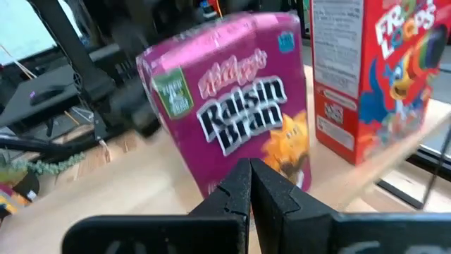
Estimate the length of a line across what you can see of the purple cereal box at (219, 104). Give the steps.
Real span ≈ 7.6 cm
Endpoints: (154, 108), (306, 100)
Span in pixels = √((306 − 154)² + (108 − 100)²) = 152 px
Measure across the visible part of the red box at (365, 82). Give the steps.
Real span ≈ 7.6 cm
Endpoints: (313, 82), (429, 82)
Span in pixels = 429 − 313 = 116 px
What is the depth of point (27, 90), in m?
1.027
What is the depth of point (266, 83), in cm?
10.9
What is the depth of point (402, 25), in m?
0.122
